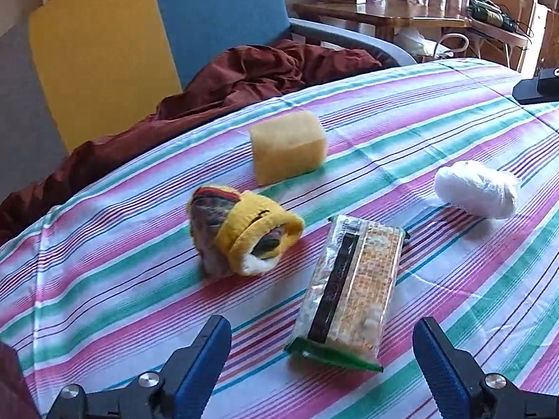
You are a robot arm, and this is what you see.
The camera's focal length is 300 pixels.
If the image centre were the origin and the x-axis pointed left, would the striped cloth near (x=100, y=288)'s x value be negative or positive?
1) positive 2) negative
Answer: 1
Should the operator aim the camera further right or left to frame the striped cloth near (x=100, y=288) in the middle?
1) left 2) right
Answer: 1
